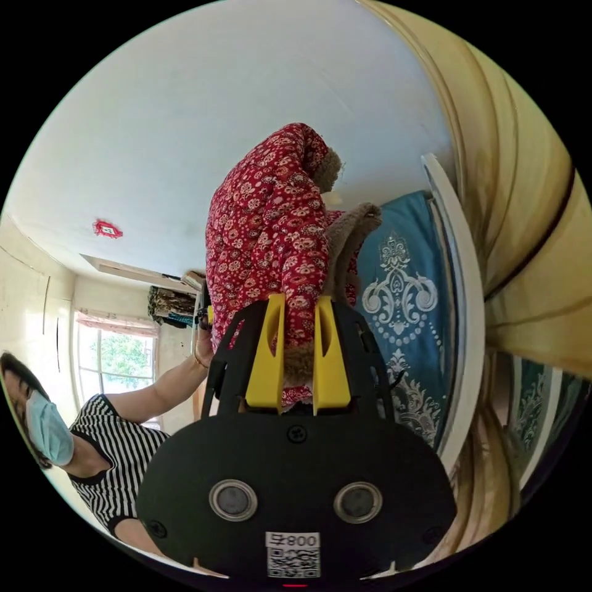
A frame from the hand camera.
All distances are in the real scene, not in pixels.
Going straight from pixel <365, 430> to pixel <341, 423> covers 0.8 cm.
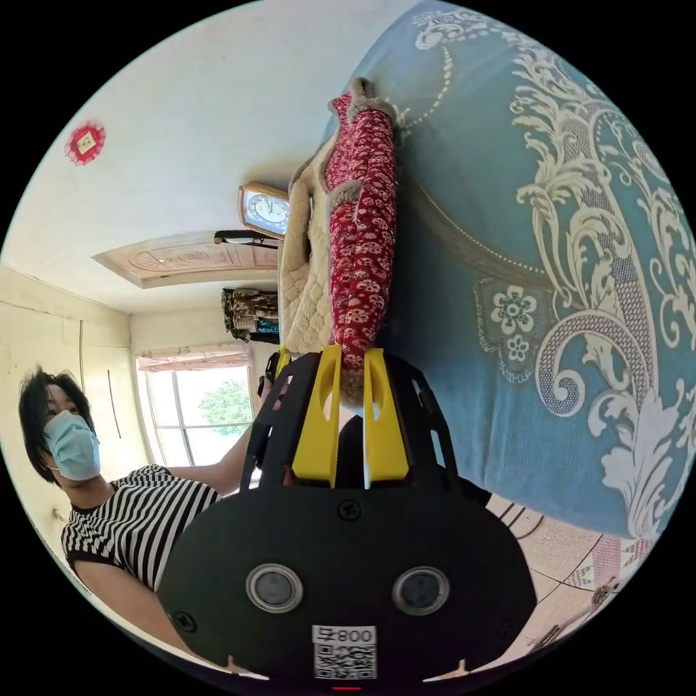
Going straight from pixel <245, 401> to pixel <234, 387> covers 26.5 cm.
